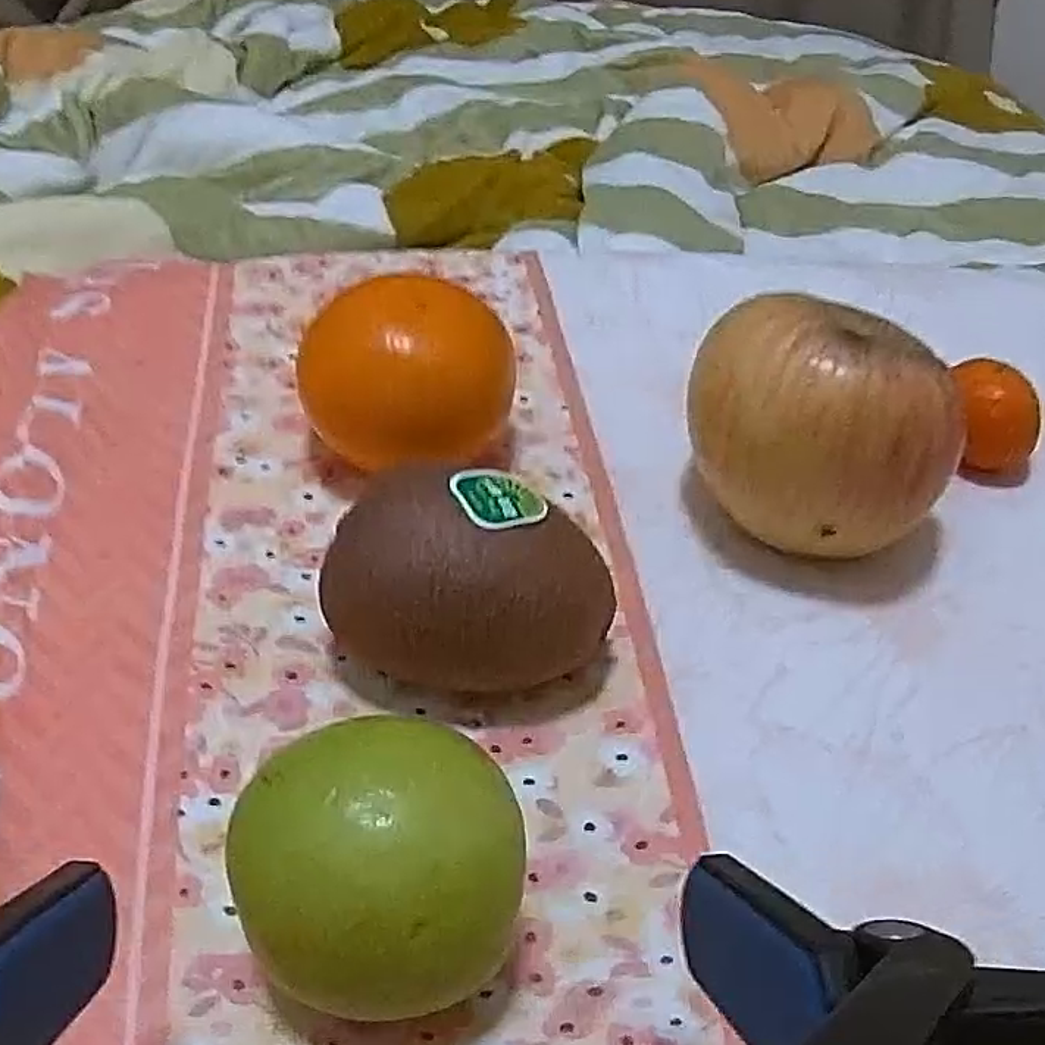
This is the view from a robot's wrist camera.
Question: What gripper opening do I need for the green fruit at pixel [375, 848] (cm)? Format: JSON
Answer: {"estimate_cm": 4.8}

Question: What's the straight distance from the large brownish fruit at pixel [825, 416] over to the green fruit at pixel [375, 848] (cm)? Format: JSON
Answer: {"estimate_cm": 14.8}

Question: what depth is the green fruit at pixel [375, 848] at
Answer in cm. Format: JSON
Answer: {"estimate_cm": 16.3}

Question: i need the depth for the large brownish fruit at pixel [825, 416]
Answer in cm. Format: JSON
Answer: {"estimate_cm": 23.5}

